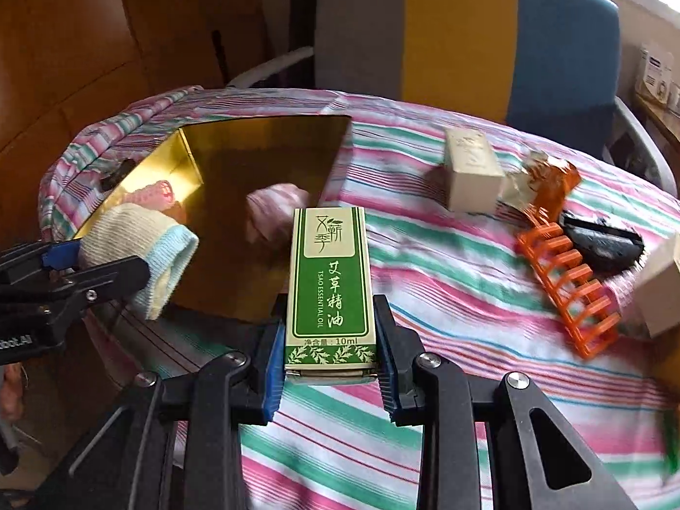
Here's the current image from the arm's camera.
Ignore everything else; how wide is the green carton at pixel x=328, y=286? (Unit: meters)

0.029 meters

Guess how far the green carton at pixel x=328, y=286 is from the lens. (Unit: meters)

0.105 meters

